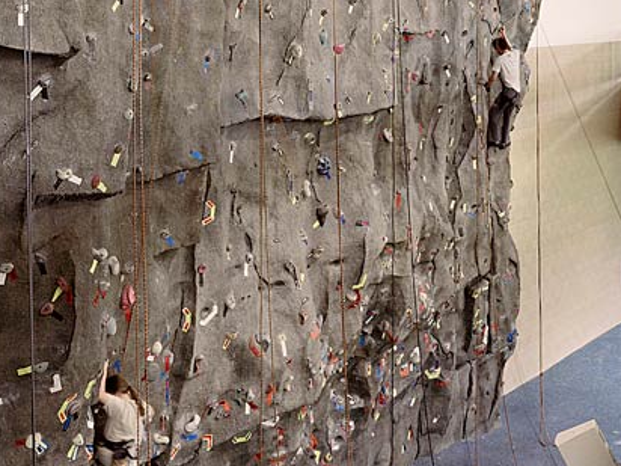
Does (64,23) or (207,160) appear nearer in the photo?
(64,23)

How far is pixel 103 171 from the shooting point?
6.53 m

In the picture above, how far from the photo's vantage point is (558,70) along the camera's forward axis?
15.8 meters

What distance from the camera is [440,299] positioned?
42.4 feet

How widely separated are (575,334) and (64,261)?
11.6 metres

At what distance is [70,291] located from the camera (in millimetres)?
6515

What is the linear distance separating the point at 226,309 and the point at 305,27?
2.17 m

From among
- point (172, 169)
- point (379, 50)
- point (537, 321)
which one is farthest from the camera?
point (537, 321)

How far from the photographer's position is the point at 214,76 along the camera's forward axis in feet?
25.0

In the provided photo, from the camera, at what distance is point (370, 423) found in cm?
1169

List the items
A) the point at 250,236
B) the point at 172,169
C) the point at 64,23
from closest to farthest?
1. the point at 64,23
2. the point at 172,169
3. the point at 250,236

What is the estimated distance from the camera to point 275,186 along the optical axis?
9243mm

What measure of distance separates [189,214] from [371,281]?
3.48 meters

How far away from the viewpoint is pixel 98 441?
292 inches

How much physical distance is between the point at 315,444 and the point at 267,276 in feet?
7.28

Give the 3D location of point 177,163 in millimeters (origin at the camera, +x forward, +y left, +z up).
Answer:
(7347, 789, 410)

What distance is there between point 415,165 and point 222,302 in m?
3.90

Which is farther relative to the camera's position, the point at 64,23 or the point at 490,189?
the point at 490,189

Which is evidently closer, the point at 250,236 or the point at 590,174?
the point at 250,236

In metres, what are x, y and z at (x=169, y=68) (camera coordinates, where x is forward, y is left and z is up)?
(7.21, 0.82, 0.95)

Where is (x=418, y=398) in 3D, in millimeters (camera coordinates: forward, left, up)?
(12929, -1122, -1728)

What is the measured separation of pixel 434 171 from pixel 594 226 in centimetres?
586

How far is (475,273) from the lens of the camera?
550 inches
